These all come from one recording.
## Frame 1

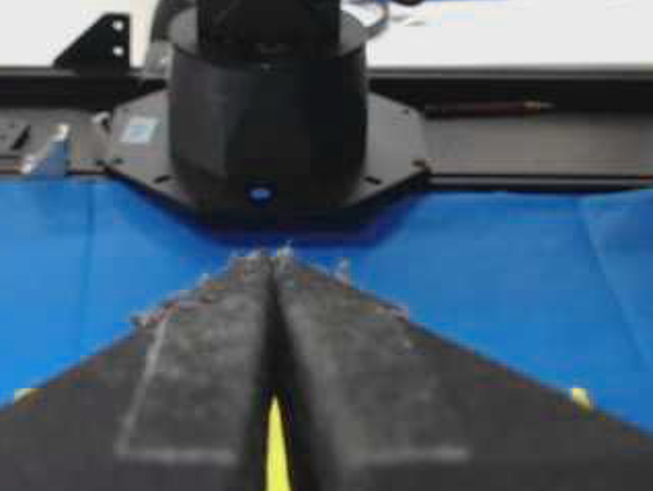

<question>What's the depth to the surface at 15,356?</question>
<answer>Approx. 0.617 m.</answer>
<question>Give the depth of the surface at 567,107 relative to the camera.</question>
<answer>Approx. 0.876 m.</answer>
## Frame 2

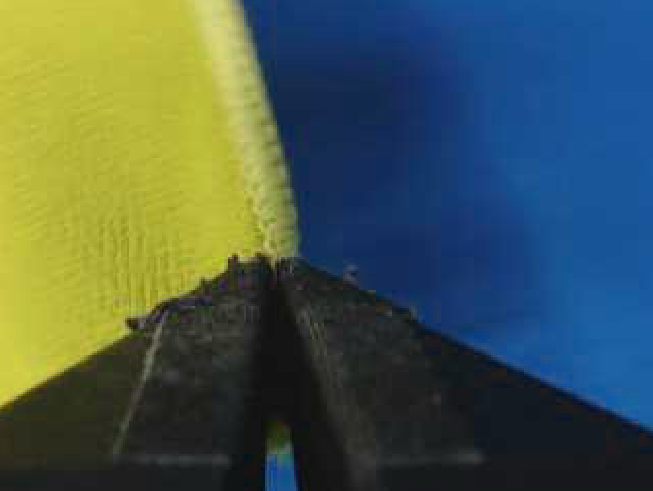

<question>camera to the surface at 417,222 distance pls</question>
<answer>Approx. 0.241 m.</answer>
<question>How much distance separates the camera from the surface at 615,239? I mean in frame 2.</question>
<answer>Approx. 0.245 m.</answer>
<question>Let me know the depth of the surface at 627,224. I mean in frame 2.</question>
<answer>Approx. 0.246 m.</answer>
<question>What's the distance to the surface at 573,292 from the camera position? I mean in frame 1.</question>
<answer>Approx. 0.700 m.</answer>
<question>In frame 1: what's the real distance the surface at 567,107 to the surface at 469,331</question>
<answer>Approx. 0.268 m.</answer>
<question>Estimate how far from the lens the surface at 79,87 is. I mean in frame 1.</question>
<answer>Approx. 0.849 m.</answer>
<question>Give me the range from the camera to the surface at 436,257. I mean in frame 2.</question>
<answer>Approx. 0.240 m.</answer>
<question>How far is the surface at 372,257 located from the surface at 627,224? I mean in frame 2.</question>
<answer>Approx. 0.047 m.</answer>
